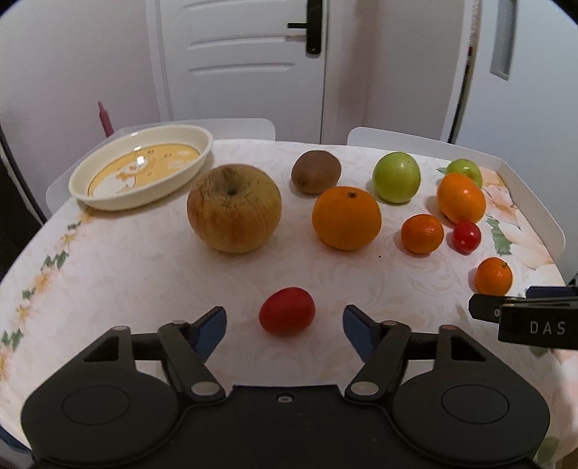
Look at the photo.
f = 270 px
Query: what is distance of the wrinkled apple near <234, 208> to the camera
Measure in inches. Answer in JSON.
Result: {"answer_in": 7.0}
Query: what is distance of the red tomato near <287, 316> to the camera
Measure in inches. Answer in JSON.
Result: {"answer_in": 6.1}
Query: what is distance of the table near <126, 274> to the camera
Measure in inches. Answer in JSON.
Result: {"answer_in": 7.9}
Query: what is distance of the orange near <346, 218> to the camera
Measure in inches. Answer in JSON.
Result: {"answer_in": 7.9}
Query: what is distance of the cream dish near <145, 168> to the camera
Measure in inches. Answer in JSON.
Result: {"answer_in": 12.5}
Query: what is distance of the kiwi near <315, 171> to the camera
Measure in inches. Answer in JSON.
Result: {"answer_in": 10.3}
